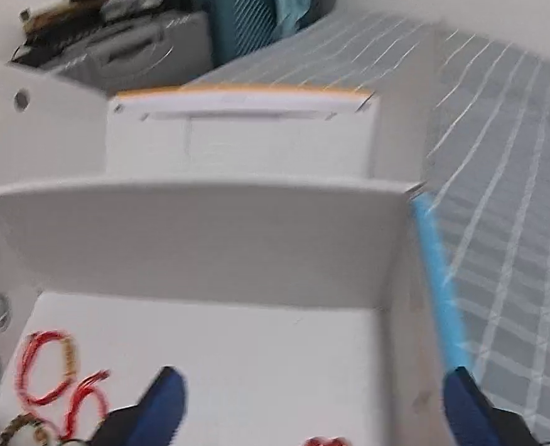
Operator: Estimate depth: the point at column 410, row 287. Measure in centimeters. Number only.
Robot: 21.8
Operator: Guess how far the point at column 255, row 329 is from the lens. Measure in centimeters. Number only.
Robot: 29.2
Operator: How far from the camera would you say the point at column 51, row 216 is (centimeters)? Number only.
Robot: 26.6
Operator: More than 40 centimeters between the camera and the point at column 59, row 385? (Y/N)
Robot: N
